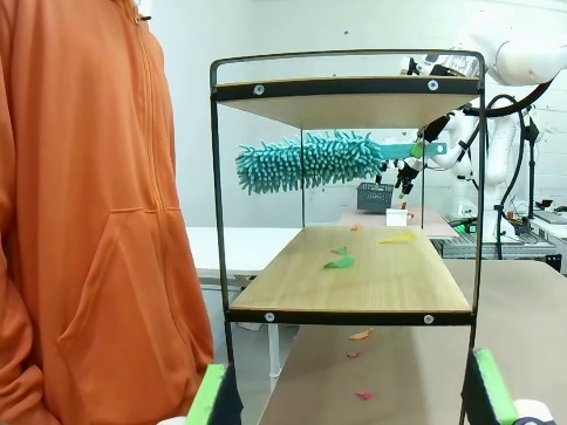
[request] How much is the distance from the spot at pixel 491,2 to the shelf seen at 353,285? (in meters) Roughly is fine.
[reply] 3.9 metres
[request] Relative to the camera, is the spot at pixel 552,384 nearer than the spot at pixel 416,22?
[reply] Yes
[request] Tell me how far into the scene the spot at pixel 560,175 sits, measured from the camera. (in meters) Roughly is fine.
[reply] 3.2 metres
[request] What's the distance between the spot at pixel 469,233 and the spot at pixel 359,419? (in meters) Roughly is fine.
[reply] 2.0 metres
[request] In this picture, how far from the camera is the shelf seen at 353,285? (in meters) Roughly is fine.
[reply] 0.4 metres
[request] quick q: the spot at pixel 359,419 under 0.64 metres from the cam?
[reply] Yes
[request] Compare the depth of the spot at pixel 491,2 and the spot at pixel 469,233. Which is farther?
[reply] The spot at pixel 491,2
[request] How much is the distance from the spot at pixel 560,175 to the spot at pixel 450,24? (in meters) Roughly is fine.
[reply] 1.7 metres
